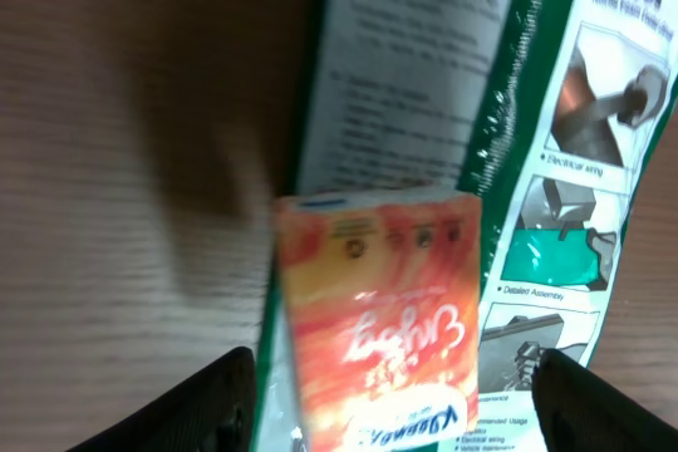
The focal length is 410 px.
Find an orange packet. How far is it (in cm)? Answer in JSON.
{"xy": [379, 246], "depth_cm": 9.7}
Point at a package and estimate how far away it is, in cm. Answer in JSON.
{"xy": [574, 64], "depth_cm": 12.7}
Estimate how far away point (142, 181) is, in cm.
11.5
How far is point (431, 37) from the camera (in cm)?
11.5
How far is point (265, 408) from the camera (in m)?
0.139
